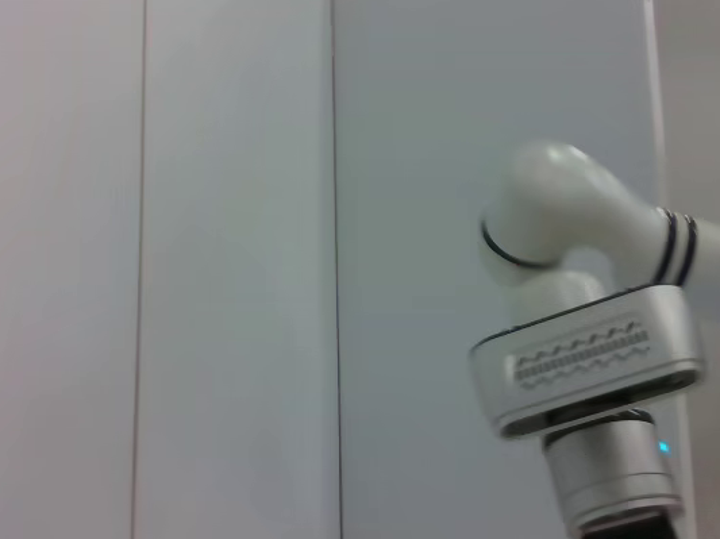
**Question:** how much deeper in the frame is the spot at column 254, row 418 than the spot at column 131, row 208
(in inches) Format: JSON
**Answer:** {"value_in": 5.0}

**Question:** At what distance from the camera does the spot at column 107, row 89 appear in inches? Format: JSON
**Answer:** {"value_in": 26.4}

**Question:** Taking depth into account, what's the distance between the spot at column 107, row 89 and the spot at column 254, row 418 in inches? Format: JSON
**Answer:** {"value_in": 13.3}

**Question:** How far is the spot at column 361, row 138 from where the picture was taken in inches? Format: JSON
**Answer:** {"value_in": 39.9}

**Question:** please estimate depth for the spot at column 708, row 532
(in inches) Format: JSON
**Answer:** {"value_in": 65.4}

